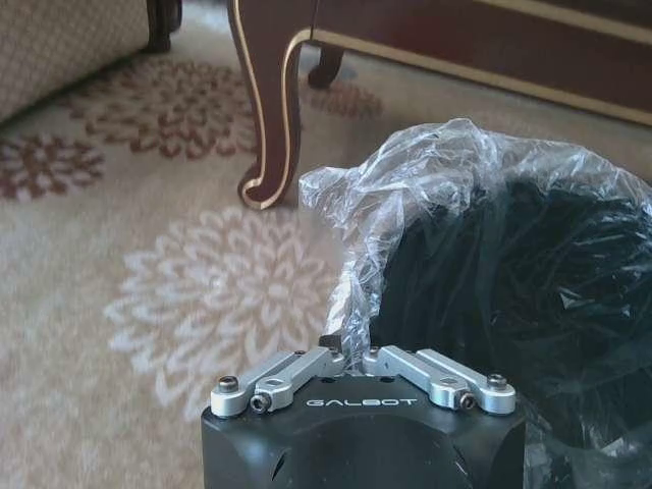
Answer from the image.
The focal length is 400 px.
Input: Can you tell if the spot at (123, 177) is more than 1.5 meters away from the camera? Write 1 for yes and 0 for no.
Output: 0
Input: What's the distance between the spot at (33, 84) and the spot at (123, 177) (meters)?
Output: They're about 0.255 meters apart.
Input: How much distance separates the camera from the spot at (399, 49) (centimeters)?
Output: Around 52.3 centimeters.
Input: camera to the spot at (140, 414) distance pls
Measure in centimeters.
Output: 40.9 centimeters or so.
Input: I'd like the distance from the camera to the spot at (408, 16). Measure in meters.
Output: Approximately 0.496 meters.
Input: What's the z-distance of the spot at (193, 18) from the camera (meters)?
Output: 1.521 meters, roughly.
